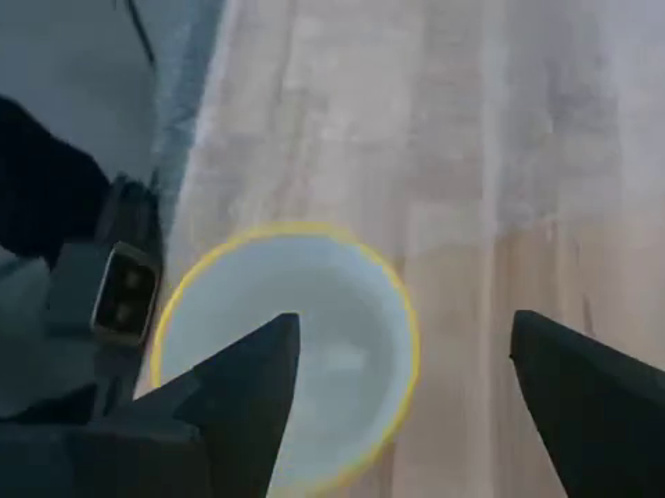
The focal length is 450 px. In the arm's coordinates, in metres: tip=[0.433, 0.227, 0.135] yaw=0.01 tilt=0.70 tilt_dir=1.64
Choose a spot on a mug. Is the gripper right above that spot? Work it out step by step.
Mug: pixel (353, 311)
Where the gripper would land: (400, 345)
Offset right in the picture ≈ -0.015 m
Offset up in the picture ≈ 0.012 m
Picture right, in the arm's axes = (cos(yaw), sin(yaw)) = (cos(0.01), sin(0.01)) = (1.000, 0.010)
Picture up, in the arm's axes = (-sin(yaw), cos(yaw)) = (-0.010, 1.000)
Move = offset right · picture right + offset up · picture up = -0.015 · (1.000, 0.010) + 0.012 · (-0.010, 1.000) = (-0.015, 0.012) m
Goal = tip + move = (0.433, 0.227) + (-0.015, 0.012) = (0.418, 0.239) m
Length of the move = √((-0.015)² + 0.012²) = 0.019 m
Lined up (within 0.02 m)? 0.019 < 0.02, so yes
